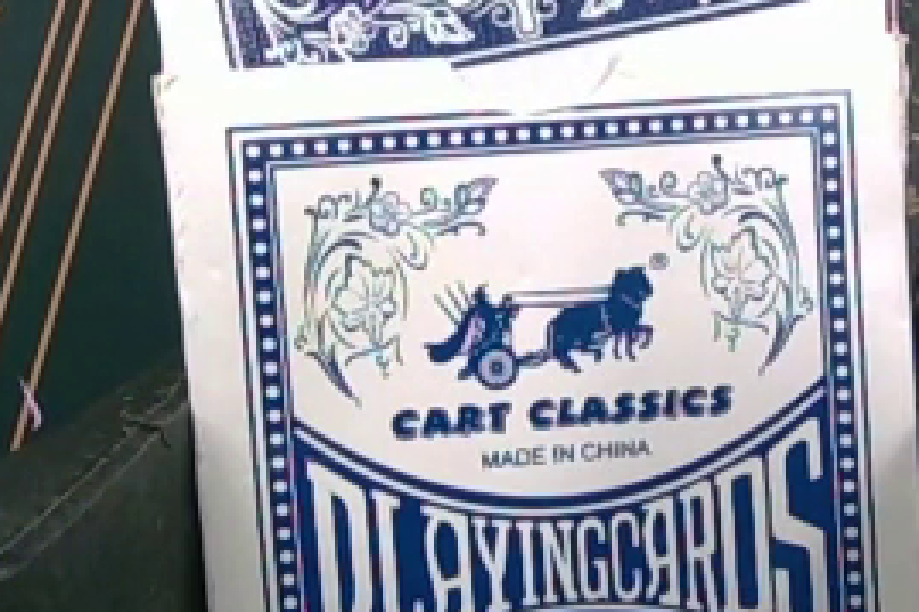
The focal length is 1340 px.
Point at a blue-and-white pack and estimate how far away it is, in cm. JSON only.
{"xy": [555, 370], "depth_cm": 11.6}
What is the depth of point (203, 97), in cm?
11.5
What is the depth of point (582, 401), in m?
0.116
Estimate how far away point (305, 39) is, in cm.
11.6
